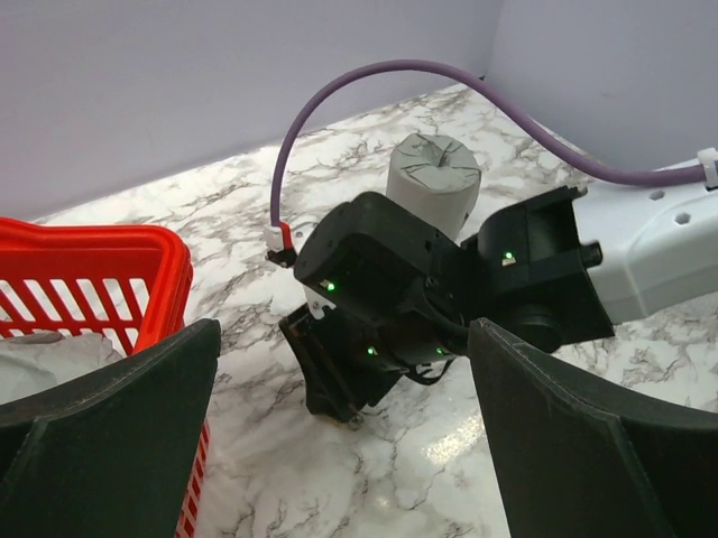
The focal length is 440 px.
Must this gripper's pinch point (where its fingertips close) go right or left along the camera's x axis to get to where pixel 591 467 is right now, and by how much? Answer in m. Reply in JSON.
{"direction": "right", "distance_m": 0.044}

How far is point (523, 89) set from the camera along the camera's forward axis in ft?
2.834

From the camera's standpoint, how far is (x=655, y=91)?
66.7cm

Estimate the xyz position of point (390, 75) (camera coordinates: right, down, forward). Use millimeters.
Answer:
(52, -355, 781)

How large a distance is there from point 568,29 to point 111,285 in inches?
31.98

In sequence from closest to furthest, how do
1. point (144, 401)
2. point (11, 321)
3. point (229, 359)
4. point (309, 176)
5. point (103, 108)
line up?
1. point (144, 401)
2. point (11, 321)
3. point (229, 359)
4. point (103, 108)
5. point (309, 176)

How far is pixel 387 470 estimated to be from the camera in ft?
1.327

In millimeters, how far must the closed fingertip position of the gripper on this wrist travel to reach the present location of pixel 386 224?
106

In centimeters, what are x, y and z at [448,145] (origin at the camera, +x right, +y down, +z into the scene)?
(10.5, -15.7, 53.3)

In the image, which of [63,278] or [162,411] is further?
[63,278]

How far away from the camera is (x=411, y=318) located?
0.853ft

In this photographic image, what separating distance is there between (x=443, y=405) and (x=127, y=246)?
0.329 metres

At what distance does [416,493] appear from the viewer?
0.392 m

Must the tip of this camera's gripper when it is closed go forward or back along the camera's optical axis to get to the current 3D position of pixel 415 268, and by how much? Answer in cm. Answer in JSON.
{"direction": "forward", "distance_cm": 9.0}

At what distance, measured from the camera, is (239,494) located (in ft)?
1.263

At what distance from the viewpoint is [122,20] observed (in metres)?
0.499

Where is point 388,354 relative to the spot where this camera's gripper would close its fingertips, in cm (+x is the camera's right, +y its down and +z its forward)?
(2.5, 3.6, 15.3)

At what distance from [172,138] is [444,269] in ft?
1.743

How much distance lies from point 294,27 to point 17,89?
350mm

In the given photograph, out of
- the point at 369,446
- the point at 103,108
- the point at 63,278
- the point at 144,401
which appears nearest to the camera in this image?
the point at 144,401

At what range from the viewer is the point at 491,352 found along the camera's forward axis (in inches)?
4.94

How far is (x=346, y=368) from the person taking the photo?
13.58 inches

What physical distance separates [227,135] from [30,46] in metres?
0.257

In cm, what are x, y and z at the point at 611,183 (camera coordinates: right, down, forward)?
(13.3, -4.8, 23.1)

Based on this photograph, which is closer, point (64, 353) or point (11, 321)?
point (64, 353)

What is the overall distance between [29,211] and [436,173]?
54.0 cm

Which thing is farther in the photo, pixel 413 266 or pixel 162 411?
pixel 413 266
